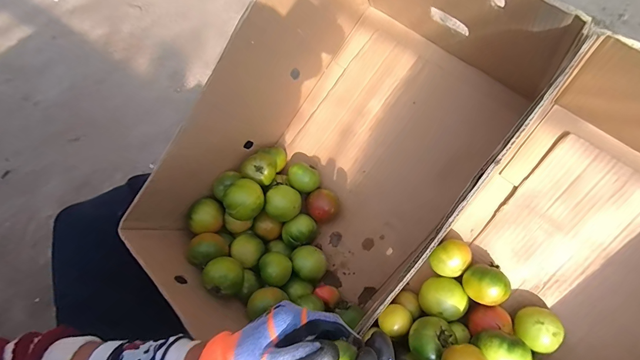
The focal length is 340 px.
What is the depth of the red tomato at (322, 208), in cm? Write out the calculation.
Edges: (321, 188), (321, 223)
Actual span ≈ 6.1 cm
Apparent span = 223 − 188 = 35 px
Distance from the camera = focal length × actual span / apparent span = 340 × 6.1 / 35 = 59.3 cm
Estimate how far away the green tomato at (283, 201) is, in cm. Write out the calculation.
Edges: (283, 184), (283, 222)
Actual span ≈ 6.3 cm
Apparent span = 222 − 184 = 38 px
Distance from the camera = focal length × actual span / apparent span = 340 × 6.3 / 38 = 56.4 cm
